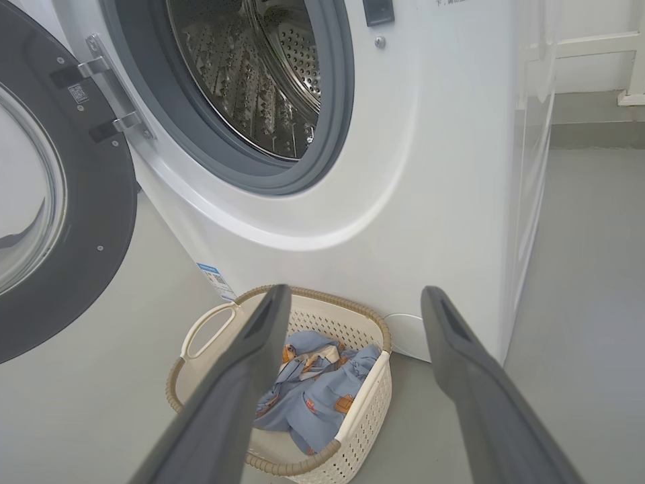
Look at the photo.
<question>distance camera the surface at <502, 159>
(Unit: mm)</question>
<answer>Approximately 251 mm.</answer>
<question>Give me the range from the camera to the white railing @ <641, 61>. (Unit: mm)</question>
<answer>Approximately 799 mm.</answer>
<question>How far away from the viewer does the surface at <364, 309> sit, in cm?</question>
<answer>Approximately 45.6 cm.</answer>
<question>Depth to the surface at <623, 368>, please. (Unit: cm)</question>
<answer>Approximately 40.7 cm.</answer>
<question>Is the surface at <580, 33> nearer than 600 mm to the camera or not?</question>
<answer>No.</answer>
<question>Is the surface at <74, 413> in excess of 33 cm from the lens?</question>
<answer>Yes.</answer>
